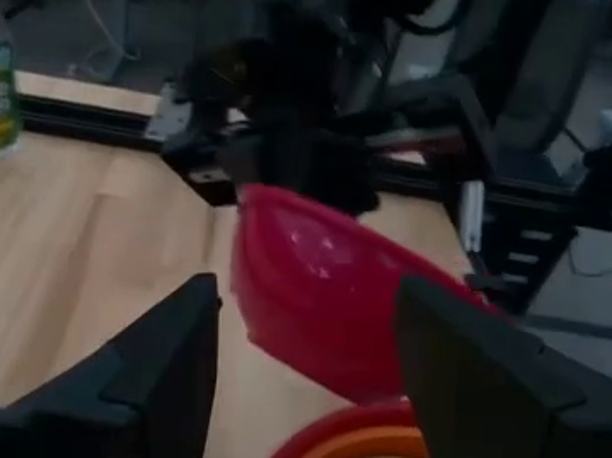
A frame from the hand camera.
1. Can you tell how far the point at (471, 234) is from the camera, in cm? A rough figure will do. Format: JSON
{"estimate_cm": 75}
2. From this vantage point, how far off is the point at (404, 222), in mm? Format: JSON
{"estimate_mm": 787}
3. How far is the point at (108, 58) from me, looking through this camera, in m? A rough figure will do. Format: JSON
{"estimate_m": 3.14}
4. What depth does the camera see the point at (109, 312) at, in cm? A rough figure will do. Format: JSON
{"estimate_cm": 52}
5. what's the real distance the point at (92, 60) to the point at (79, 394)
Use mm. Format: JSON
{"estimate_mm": 3390}
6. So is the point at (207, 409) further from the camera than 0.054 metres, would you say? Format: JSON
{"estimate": true}
